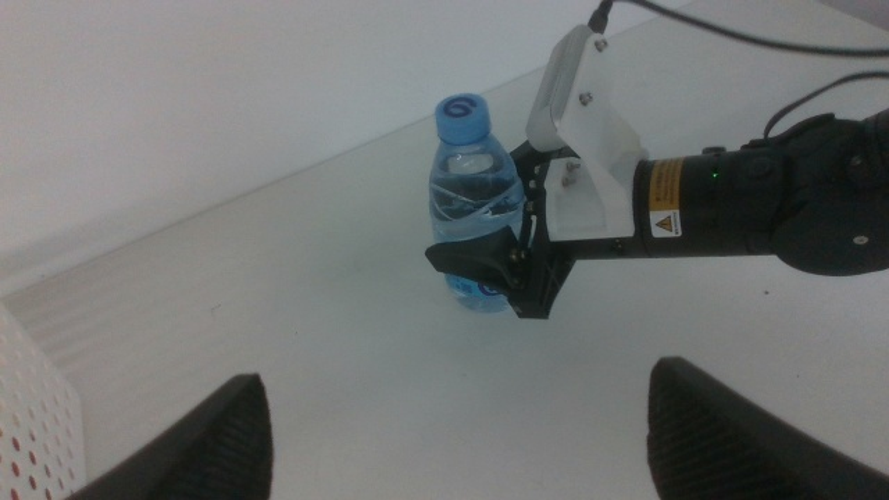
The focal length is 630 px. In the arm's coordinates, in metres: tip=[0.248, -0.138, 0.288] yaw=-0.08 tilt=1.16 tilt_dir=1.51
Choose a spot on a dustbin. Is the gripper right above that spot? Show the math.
Dustbin: pixel (34, 403)
Going straight down, the gripper lands: below the picture
Error right in the picture ~ -0.277 m
Error up in the picture ~ 0.155 m
Picture right, in the arm's axes = (cos(yaw), sin(yaw)) = (cos(-0.08), sin(-0.08)) = (0.997, -0.080)
Picture up, in the arm's axes = (-sin(yaw), cos(yaw)) = (0.080, 0.997)
Move = error right * picture right + error up * picture up = -0.277 * (0.997, -0.080) + 0.155 * (0.080, 0.997) = (-0.264, 0.177) m
Goal = tip + move = (0.248, -0.138) + (-0.264, 0.177) = (-0.016, 0.039) m
Distance to move = sqrt((-0.264)**2 + 0.177**2) = 0.318 m
Lined up (within 0.02 m)? 0.318 >= 0.02, so no
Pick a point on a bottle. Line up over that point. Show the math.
Bottle: pixel (470, 209)
Going straight down, the gripper lands: below the picture
Error right in the picture ~ 0.003 m
Error up in the picture ~ 0.222 m
Picture right, in the arm's axes = (cos(yaw), sin(yaw)) = (cos(-0.08), sin(-0.08)) = (0.997, -0.080)
Picture up, in the arm's axes = (-sin(yaw), cos(yaw)) = (0.080, 0.997)
Move = error right * picture right + error up * picture up = 0.003 * (0.997, -0.080) + 0.222 * (0.080, 0.997) = (0.021, 0.221) m
Goal = tip + move = (0.248, -0.138) + (0.021, 0.221) = (0.269, 0.083) m
Distance to move = sqrt(0.021**2 + 0.221**2) = 0.222 m
Lined up to begin with (within 0.02 m)? 0.222 >= 0.02, so no
